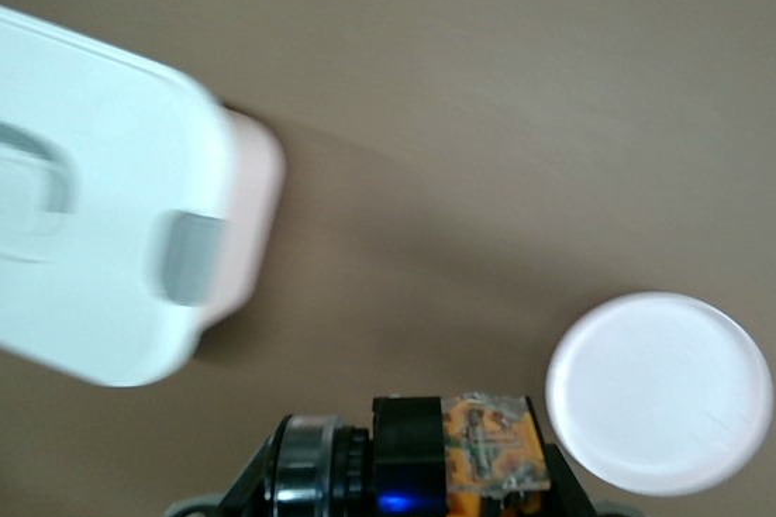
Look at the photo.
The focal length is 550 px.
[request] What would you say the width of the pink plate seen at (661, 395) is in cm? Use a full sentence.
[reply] The pink plate seen at (661, 395) is approximately 19.3 centimeters in width.
